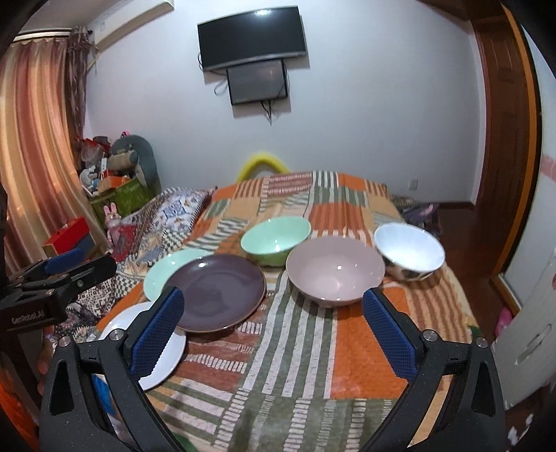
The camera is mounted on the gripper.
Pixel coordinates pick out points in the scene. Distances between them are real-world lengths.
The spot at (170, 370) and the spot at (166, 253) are 51.0 centimeters apart.
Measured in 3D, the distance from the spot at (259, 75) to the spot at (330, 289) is 140.3 centimeters.
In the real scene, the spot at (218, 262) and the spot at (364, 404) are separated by 35.3 centimeters, point to point.
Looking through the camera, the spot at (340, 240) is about 37.5 centimeters away.
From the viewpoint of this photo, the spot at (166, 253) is 67.5 centimeters away.
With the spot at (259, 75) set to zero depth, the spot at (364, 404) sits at -98.8 centimeters.
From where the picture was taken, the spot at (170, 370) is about 23.0 centimeters away.
